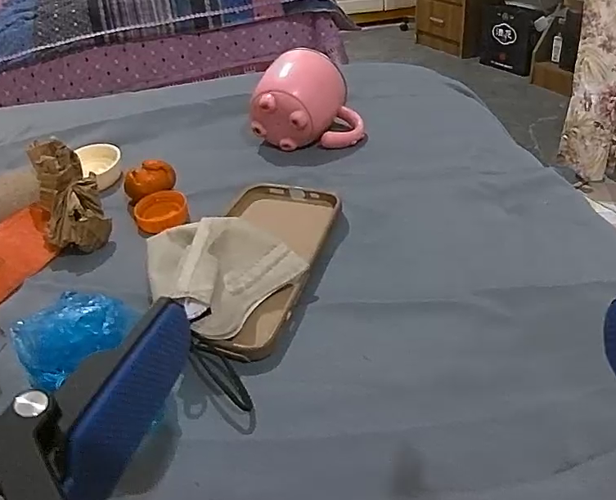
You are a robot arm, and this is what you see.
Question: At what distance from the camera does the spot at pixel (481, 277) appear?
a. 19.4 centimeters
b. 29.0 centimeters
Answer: b.

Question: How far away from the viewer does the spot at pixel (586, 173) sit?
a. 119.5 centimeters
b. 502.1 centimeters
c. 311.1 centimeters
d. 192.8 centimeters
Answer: a.

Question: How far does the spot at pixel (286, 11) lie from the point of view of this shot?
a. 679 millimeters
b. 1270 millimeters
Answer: b.

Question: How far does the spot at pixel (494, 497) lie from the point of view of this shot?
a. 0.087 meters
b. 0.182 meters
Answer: b.

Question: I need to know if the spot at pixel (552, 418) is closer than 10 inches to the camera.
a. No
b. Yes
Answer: b.

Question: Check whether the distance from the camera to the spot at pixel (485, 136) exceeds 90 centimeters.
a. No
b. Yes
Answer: a.

